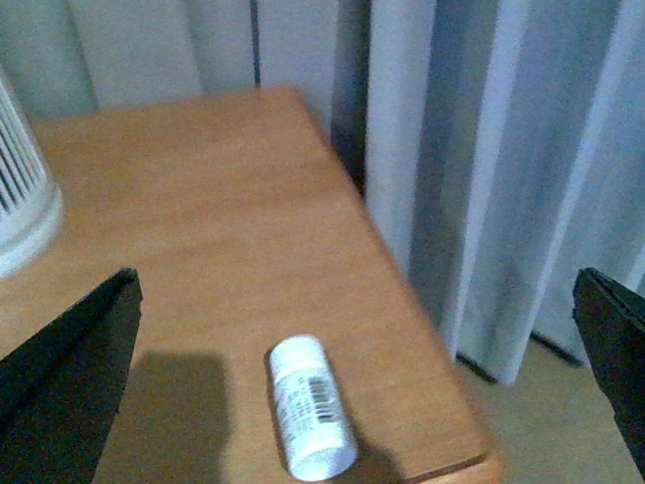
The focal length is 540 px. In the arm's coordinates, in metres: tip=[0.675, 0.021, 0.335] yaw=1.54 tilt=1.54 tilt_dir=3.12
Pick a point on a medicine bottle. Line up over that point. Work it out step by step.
Medicine bottle: pixel (313, 406)
Spot straight below the gripper: below the image
Offset right in the image ≈ -0.017 m
Offset up in the image ≈ 0.071 m
Image right, in the arm's axes = (cos(yaw), sin(yaw)) = (cos(1.54), sin(1.54)) = (0.031, 1.000)
Image up, in the arm's axes = (-sin(yaw), cos(yaw)) = (-1.000, 0.031)
Move = offset right × image right + offset up × image up = -0.017 × (0.031, 1.000) + 0.071 × (-1.000, 0.031) = (-0.072, -0.015) m
Goal = tip + move = (0.675, 0.021) + (-0.072, -0.015) = (0.603, 0.006) m
Length of the move = √((-0.072)² + (-0.015)²) = 0.074 m
Lined up to begin with (within 0.02 m)? 0.074 ≥ 0.02, so no
